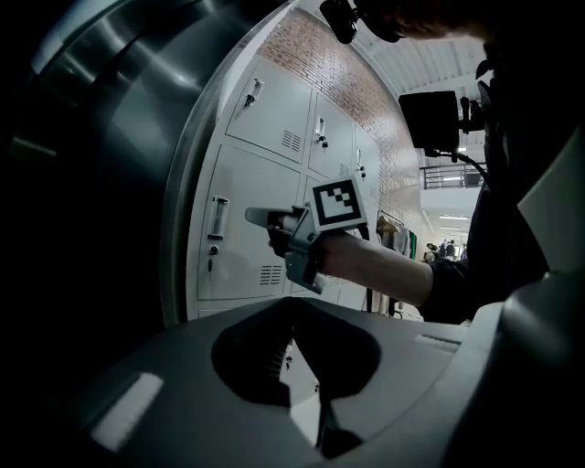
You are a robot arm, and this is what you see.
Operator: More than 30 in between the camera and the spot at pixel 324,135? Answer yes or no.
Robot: No.
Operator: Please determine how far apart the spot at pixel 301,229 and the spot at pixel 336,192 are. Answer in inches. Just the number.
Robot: 2.5
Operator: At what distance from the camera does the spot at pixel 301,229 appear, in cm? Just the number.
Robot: 17.3
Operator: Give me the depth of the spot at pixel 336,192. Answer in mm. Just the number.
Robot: 158
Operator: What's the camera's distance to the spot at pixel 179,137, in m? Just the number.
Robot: 0.131
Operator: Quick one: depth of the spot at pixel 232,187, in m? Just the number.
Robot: 0.338
